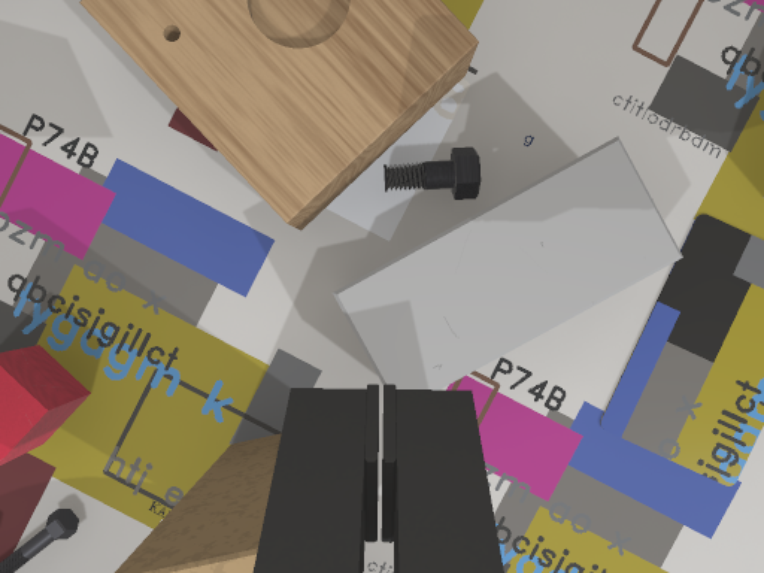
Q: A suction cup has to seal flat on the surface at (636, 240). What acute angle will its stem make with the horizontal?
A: 90 degrees
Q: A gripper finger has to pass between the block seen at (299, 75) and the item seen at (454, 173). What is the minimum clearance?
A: 0.4 cm
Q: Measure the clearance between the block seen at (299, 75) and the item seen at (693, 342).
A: 9.8 cm
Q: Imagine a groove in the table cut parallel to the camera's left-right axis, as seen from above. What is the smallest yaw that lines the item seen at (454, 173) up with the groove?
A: 3 degrees
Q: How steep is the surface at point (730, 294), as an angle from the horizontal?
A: 0 degrees
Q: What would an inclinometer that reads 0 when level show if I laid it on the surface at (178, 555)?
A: 90 degrees
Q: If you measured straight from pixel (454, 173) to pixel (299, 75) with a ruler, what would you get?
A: 5.9 cm
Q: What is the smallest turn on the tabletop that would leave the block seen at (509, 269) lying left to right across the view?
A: 29 degrees
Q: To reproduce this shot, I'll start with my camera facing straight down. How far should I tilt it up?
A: 1 degree
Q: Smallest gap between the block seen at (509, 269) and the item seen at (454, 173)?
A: 0.5 cm
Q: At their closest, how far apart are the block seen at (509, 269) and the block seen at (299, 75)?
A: 2.6 cm
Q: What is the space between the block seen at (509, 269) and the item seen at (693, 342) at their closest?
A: 1.3 cm
